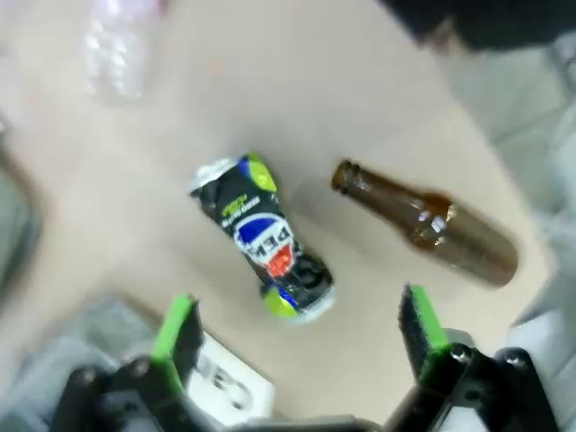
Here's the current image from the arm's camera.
Q1. Work out which of pixel (x=304, y=14) and pixel (x=489, y=186) is closer to the camera.
A1. Pixel (x=304, y=14) is nearer.

Q2. What's the depth of pixel (x=151, y=244) in this frame?
A2. About 283 millimetres.

Q3. How far away from the viewer does pixel (x=139, y=296) sit?
A3. Estimated at 288 millimetres.

